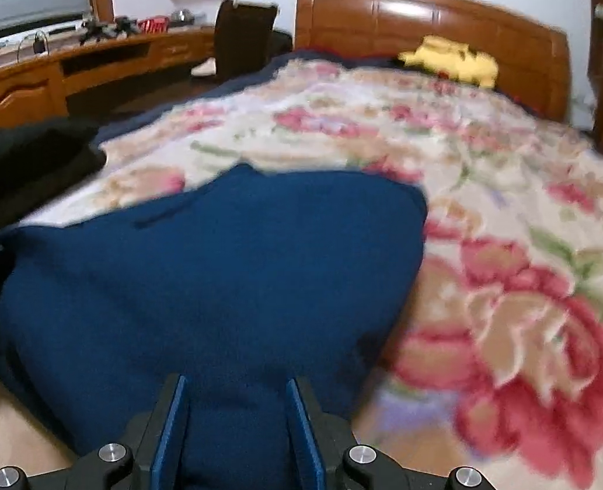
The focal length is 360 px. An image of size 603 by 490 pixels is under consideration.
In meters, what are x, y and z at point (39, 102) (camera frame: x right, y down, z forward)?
(-0.807, -0.504, 0.893)

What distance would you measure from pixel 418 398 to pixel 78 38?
1729 mm

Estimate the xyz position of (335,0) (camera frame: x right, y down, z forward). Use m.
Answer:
(0.225, -1.196, 1.491)

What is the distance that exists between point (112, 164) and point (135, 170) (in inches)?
2.16

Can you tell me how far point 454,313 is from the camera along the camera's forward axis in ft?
0.737

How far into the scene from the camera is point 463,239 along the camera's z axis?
309 millimetres

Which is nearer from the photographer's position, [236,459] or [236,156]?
[236,459]

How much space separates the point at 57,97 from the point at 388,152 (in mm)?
1088

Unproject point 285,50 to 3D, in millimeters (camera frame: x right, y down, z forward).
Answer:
(-40, -963, 1622)

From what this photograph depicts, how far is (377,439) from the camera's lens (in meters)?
0.146

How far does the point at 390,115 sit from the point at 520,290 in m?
0.592

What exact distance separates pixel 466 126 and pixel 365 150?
40.9cm

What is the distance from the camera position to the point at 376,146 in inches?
20.55

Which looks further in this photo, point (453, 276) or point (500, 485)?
point (453, 276)

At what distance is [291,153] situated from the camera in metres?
0.460

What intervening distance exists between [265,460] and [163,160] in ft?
1.341

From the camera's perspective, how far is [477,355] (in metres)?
0.193

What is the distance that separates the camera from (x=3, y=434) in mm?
113

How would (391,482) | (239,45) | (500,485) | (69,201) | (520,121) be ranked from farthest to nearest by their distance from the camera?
(239,45), (520,121), (69,201), (500,485), (391,482)

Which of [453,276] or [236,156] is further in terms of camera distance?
[236,156]

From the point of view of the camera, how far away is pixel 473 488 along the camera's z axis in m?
0.058

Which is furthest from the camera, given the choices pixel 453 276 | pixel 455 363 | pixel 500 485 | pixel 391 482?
pixel 453 276

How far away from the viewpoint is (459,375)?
0.591ft
